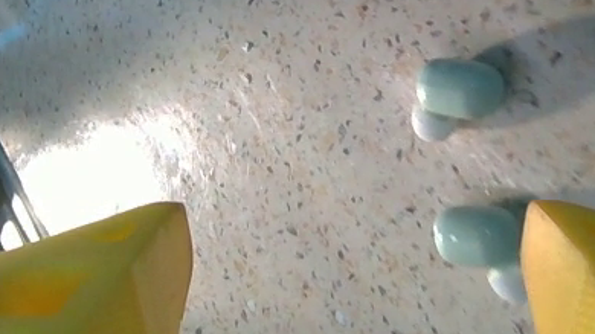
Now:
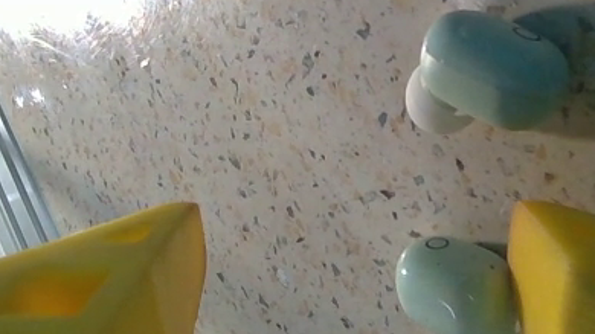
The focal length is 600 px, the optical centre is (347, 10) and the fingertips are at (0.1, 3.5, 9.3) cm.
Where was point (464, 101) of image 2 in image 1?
[447, 107]
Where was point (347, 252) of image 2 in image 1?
[388, 270]
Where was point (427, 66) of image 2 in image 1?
[422, 91]
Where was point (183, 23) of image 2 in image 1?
[242, 131]
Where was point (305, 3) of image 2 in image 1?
[335, 89]
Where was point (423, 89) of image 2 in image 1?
[422, 109]
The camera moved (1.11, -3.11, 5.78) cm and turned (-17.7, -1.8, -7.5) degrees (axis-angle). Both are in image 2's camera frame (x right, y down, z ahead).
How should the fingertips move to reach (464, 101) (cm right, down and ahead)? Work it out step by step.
Same point in image 1: (447, 107)
Lens distortion: small
Without the rotation = (447, 107) rotated by (17.7, 1.8, 7.5) degrees = (465, -66)
Disparity in y = -66 − 101 = -167 px
Pixels from centre = -66 − 10 = -76 px
Depth = (focal length × move down − pixels from centre × move ahead) / disparity = (600 × (-3.11) − (-76) × 5.78) / (-167) = (-1866 − (-439.28)) / (-167) = -1426.72 / (-167) = 8.5 cm
Right of the camera = (x − centre x) × depth / focal length = (464 − 347) × 8.5 / 600 = 1.7 cm
Down from the camera = (y − centre y) × depth / focal length = (101 − 10) × 8.5 / 600 = 1.3 cm
From the fingertips = (right, down, depth) − fingertips = (1.7, 1.3, 8.5) − (0.1, 3.5, 9.3) = (1.6, -2.2, -0.8) cm
Between the fingers? no
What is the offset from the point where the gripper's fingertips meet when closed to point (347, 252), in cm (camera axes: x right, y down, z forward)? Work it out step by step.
Same point in image 1: (388, 270)
Lens distortion: small
Without the rotation = (388, 270) rotated by (17.7, 1.8, 7.5) degrees = (383, 75)
Disparity in y = 75 − 252 = -177 px
Pixels from centre = 75 − 10 = 65 px
Depth = (focal length × move down − pixels from centre × move ahead) / disparity = (600 × (-3.11) − 65 × 5.78) / (-177) = (-1866 − 375.7) / (-177) = -2241.7 / (-177) = 12.7 cm
Right of the camera = (x − centre x) × depth / focal length = (347 − 347) × 12.7 / 600 = 0.0 cm
Down from the camera = (y − centre y) × depth / focal length = (252 − 10) × 12.7 / 600 = 5.1 cm
From the fingertips = (right, down, depth) − fingertips = (0.0, 5.1, 12.7) − (0.1, 3.5, 9.3) = (-0.1, 1.6, 3.4) cm
Between the fingers? no
